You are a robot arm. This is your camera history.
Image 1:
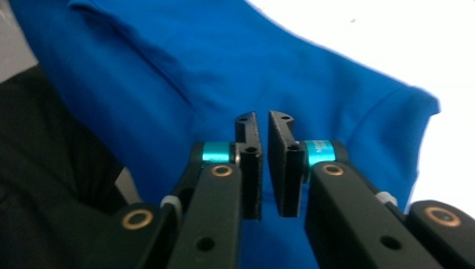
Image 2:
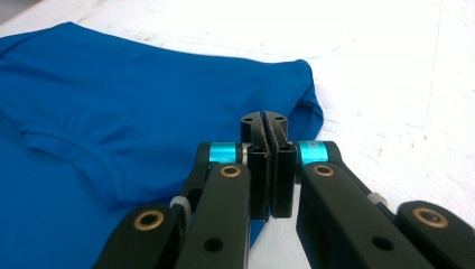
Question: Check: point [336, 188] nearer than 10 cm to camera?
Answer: Yes.

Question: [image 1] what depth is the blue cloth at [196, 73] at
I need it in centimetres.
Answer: 17

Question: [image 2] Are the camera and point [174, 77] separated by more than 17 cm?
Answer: Yes.

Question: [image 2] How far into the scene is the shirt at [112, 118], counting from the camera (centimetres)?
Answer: 21

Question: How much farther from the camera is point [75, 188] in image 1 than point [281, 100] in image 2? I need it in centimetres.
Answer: 10

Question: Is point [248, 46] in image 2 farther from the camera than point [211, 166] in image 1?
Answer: Yes.

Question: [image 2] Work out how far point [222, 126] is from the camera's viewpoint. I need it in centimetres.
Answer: 18

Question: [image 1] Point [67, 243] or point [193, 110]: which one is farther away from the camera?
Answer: point [67, 243]

